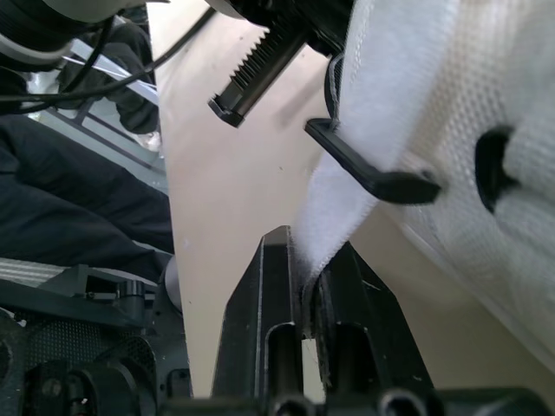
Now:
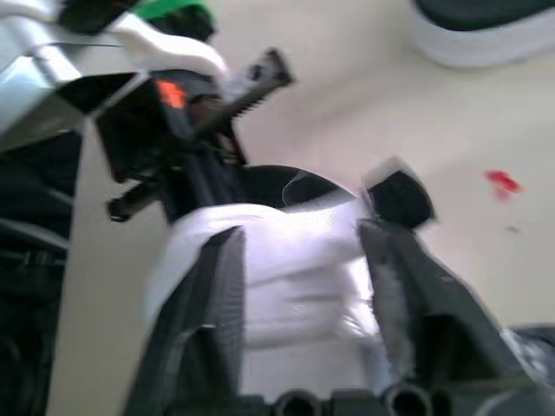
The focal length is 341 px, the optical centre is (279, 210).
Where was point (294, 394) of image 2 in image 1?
on the gripper
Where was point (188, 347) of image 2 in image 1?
on the gripper
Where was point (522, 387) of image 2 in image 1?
on the gripper
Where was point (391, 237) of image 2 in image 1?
on the gripper
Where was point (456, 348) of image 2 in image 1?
on the gripper
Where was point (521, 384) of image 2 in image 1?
on the gripper
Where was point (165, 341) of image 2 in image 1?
on the gripper
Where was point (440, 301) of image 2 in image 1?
on the gripper
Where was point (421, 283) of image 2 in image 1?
on the gripper
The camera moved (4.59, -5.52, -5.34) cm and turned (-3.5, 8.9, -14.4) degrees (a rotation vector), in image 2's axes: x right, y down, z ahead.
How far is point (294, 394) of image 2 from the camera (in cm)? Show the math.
In image 1: it moves with the camera, so can't triangulate
Depth by eye ≈ 6.0 cm
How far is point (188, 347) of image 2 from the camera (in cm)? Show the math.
In image 1: it moves with the camera, so can't triangulate
Depth by eye ≈ 6.1 cm
